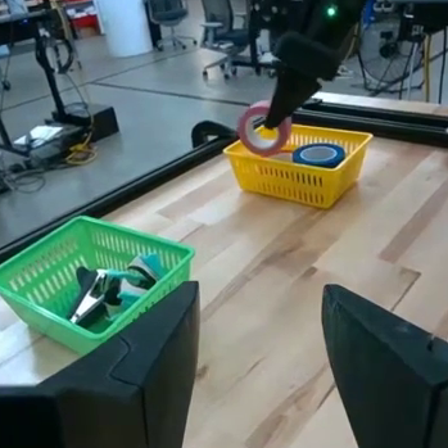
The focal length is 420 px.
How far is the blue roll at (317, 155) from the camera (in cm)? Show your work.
Physical size ≈ 7.4 cm
Edges: (292, 155), (344, 155)
Size in pixels = 344 - 292 = 52 px
Depth = focal length · physical size / size in pixels = 420 · 7.4 / 52 = 59.8 cm
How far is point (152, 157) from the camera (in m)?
2.77
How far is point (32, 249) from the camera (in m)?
0.41
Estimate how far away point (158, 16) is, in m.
4.66
